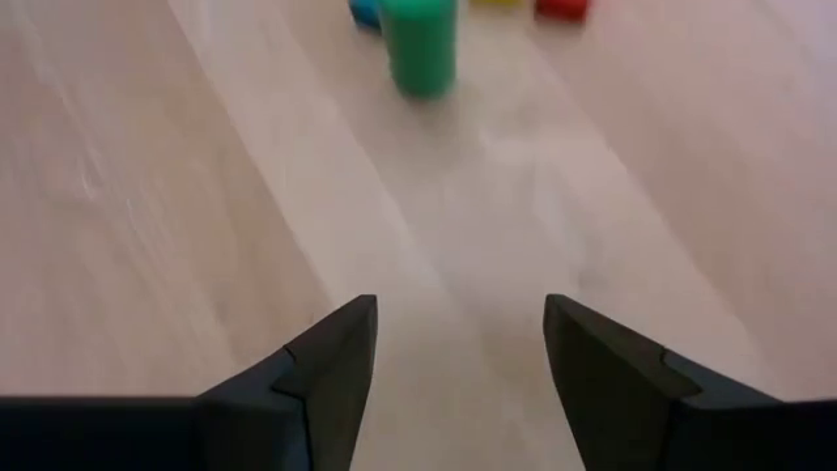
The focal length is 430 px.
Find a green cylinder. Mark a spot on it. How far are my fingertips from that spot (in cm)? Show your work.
Where the fingertips would meet: pixel (463, 310), depth ≈ 10.9 cm
Green cylinder: pixel (419, 42), depth ≈ 15.5 cm
Ahead = object depth - fingertip depth = 15.5 - 10.9 = 4.6 cm
Right of the fingertips ≈ -1.2 cm
Down from the fingertips ≈ -9.0 cm
Total distance = √(ahead² + right² + down²) = √(4.6² + (-1.2)² + (-9.0)²) = 10.2 cm
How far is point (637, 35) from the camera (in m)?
0.194
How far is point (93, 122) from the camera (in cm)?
20.8
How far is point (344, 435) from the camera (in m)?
0.078
